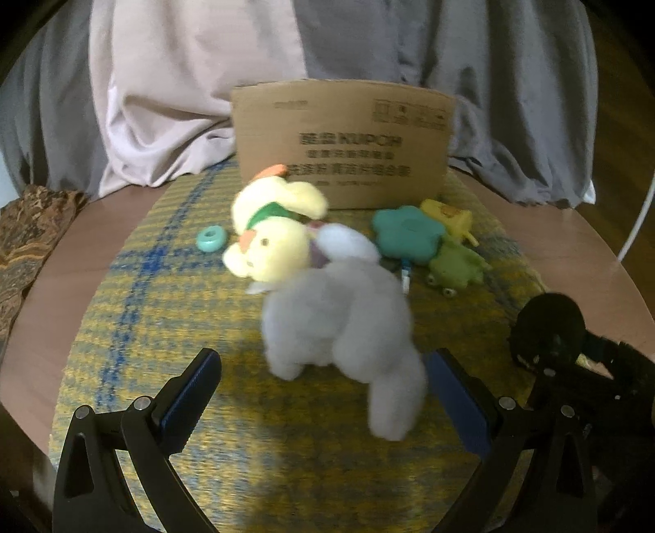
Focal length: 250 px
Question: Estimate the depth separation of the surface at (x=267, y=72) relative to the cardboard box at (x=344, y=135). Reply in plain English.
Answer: My estimate is 125 mm.

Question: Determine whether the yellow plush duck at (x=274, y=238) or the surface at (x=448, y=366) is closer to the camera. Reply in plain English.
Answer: The surface at (x=448, y=366), it seems.

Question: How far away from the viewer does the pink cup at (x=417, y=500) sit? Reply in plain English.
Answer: I can't tell, because I don't see any pink cup.

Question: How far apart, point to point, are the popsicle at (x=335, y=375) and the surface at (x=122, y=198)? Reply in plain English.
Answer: I don't see any popsicle in this image.

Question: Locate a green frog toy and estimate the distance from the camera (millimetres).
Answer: (x=457, y=269), 190 mm

